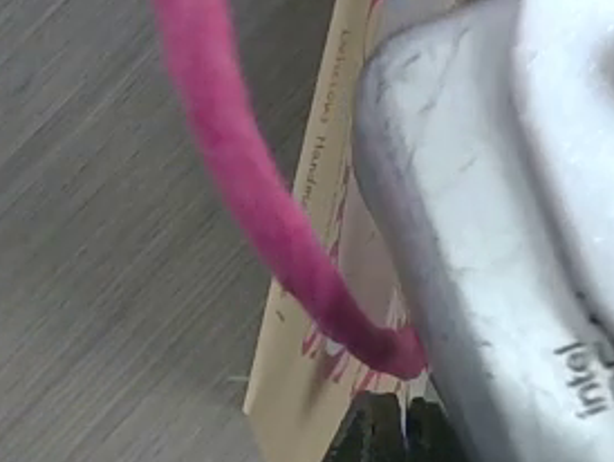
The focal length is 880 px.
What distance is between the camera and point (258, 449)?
379 millimetres

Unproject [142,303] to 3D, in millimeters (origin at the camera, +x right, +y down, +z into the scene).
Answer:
(-66, 30, 371)

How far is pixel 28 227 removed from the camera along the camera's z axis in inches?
14.26

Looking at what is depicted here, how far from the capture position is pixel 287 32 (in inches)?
14.70

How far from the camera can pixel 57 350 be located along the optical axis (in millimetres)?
367

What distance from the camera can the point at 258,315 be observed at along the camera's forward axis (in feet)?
1.240

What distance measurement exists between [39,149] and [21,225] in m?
0.031

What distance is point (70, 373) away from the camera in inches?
14.48

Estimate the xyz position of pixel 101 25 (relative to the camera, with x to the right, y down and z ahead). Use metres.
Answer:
(-0.078, -0.079, 0.362)

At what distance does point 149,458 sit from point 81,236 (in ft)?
0.316

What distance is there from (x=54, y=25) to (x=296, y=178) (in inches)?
4.31

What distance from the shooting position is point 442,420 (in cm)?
12.3

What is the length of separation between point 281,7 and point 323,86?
36 mm

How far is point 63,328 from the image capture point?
1.202 feet

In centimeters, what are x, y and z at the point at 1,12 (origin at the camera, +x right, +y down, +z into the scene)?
(-11.4, -8.2, 35.7)

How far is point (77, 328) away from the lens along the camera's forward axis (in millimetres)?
367
